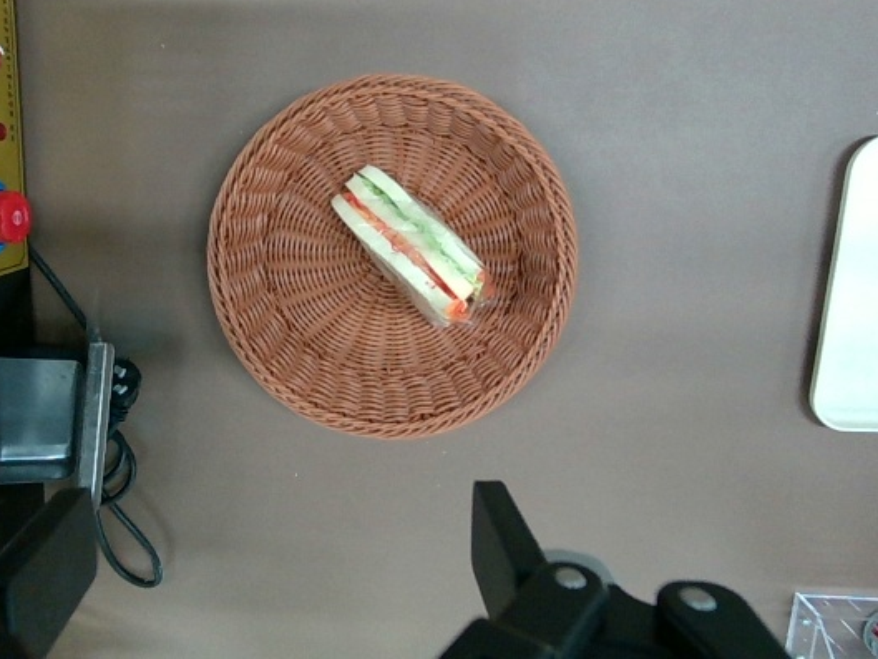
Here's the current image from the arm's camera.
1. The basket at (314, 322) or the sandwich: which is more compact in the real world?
The sandwich.
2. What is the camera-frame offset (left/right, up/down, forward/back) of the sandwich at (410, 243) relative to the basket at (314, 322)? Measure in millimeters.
Right by 79 millimetres; up by 66 millimetres; back by 102 millimetres.
